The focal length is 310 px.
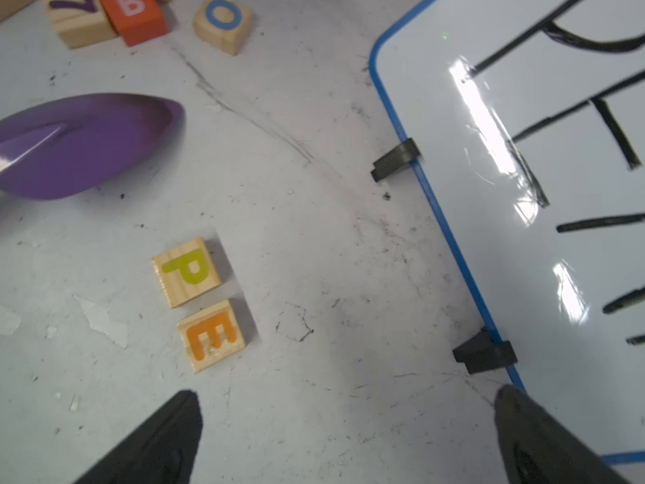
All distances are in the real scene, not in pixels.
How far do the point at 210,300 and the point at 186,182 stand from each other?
7.4 cm

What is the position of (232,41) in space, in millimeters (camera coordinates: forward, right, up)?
(223, -63, 134)

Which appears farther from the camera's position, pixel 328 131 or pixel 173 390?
pixel 328 131

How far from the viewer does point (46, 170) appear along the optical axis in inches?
6.77

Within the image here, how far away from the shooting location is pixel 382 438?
20.7cm

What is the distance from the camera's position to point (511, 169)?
0.651 ft

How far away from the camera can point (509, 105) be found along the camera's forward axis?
0.638 ft

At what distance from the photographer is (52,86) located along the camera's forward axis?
209mm

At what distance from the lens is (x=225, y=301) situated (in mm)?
192

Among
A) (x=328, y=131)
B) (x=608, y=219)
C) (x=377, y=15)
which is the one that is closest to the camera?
(x=608, y=219)

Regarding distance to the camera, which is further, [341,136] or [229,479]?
[341,136]

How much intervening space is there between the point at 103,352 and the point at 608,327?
303 mm

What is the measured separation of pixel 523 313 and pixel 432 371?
0.073 metres

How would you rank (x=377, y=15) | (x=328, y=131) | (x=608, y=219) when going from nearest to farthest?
(x=608, y=219)
(x=328, y=131)
(x=377, y=15)

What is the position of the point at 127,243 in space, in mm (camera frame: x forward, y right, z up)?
(201, -119, 0)

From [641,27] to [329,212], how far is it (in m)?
0.209

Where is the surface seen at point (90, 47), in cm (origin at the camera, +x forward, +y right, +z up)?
(21.7, -15.5, 12.3)

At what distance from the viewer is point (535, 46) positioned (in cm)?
18.3

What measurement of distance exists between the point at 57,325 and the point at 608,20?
355mm

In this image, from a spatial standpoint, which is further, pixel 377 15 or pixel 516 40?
pixel 377 15

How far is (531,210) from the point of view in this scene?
195 mm

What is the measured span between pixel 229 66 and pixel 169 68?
4.1cm

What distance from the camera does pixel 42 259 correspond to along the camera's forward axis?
0.630 feet
